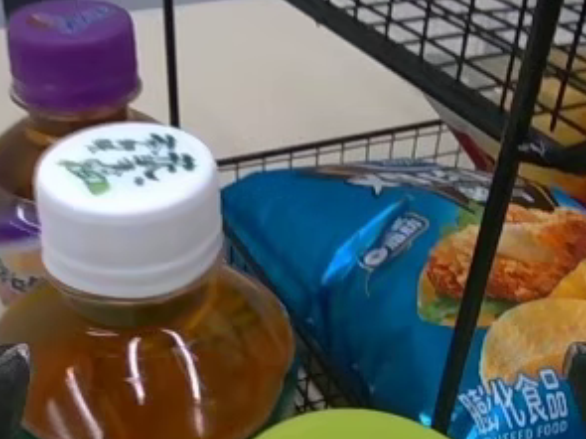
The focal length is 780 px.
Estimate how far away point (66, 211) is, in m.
0.119
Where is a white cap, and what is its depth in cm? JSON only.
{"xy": [124, 193], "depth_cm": 12.0}
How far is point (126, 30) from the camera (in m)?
0.176
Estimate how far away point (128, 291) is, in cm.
12.4
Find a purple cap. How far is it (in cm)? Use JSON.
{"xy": [70, 46], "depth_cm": 16.9}
